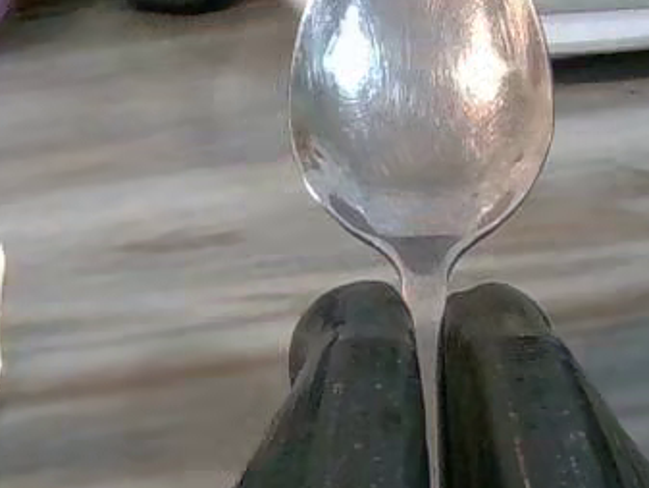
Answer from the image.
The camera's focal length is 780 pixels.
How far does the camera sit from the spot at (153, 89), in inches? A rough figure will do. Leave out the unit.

17

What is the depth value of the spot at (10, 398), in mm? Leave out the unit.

214

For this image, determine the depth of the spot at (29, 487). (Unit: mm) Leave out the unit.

184

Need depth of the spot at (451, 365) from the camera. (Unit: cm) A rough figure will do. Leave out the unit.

8

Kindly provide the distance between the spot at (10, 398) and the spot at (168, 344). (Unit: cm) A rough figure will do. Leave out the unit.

4

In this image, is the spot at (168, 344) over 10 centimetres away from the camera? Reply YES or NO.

YES

